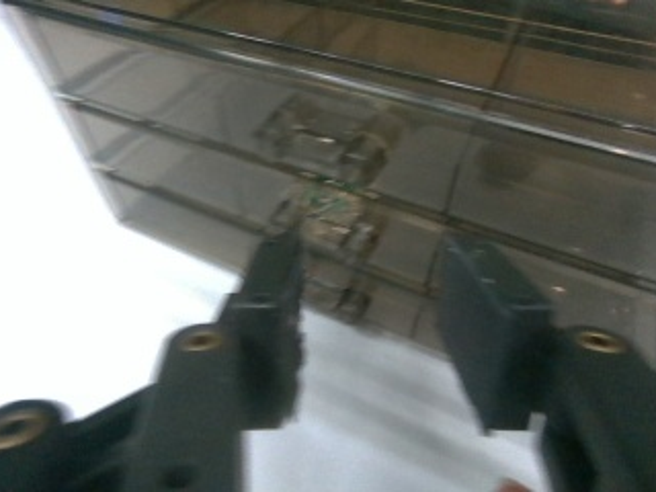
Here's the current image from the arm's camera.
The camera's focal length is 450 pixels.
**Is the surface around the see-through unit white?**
Yes, the surface around it is white.

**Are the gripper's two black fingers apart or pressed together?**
The two black fingers are apart.

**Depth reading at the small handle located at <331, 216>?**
roughly 0.143 m

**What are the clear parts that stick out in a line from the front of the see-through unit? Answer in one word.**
Handles

